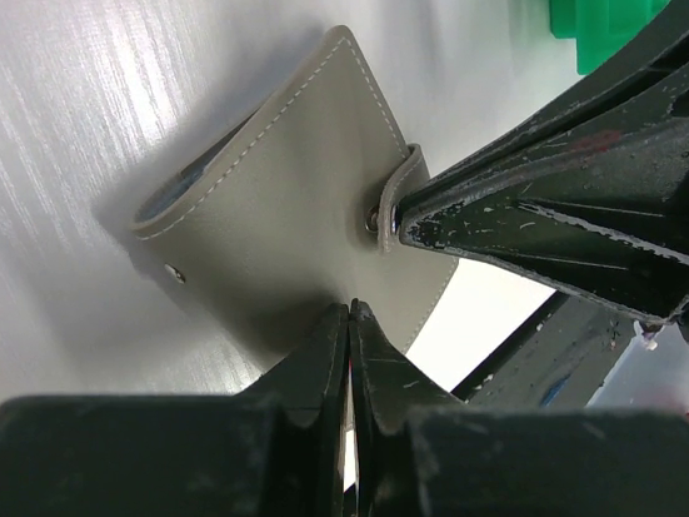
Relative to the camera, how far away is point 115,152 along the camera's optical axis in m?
0.109

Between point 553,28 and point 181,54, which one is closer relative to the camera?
point 181,54

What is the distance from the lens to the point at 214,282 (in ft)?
0.395

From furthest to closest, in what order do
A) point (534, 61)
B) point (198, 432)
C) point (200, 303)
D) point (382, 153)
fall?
1. point (534, 61)
2. point (382, 153)
3. point (200, 303)
4. point (198, 432)

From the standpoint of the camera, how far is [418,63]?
17.0 cm

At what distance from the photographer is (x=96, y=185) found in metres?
0.108

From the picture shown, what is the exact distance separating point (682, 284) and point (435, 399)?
0.094m

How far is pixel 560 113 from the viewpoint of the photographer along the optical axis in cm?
12.6

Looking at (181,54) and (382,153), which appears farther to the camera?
(382,153)

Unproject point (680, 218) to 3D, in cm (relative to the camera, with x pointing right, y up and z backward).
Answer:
(9.0, 1.1, -12.9)

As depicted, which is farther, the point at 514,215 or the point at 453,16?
the point at 453,16

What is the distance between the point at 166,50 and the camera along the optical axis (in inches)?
4.37

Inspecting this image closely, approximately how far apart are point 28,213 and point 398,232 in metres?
0.098

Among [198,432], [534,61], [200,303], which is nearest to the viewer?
[198,432]

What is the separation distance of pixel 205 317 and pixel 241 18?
0.079 meters

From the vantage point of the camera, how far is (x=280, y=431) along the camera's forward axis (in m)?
0.040

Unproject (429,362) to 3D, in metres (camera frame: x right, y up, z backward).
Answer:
(0.039, -0.047, -0.222)

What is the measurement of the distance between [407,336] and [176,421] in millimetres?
145

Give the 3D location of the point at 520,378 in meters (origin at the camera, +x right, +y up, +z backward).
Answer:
(0.105, -0.071, -0.291)

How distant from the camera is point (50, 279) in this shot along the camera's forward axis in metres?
0.106

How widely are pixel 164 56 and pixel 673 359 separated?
2.171ft

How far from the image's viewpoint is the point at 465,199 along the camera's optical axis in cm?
13.5

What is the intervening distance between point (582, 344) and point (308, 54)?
0.992 feet
